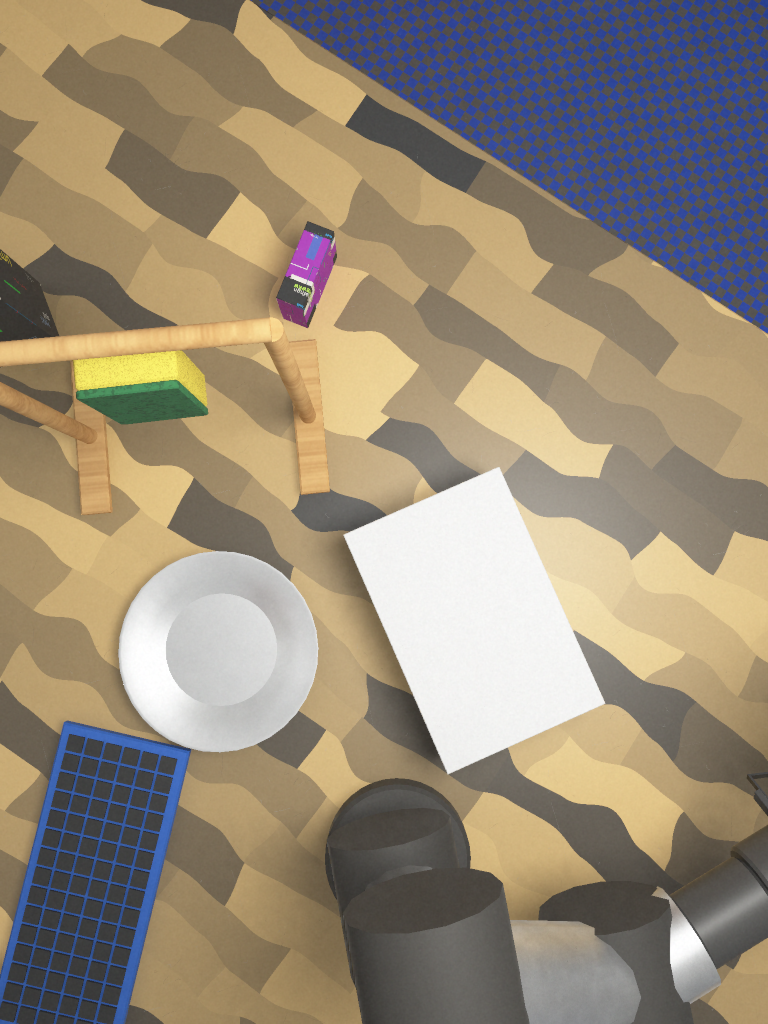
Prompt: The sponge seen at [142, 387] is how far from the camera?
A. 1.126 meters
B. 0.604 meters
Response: B

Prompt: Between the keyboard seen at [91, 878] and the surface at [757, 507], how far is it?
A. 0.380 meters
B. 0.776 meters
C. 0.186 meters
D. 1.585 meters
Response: B

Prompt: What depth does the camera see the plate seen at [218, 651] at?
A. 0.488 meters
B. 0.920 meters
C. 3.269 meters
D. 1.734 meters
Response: B

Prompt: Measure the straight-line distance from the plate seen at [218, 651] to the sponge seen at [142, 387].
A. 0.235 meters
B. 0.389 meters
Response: B

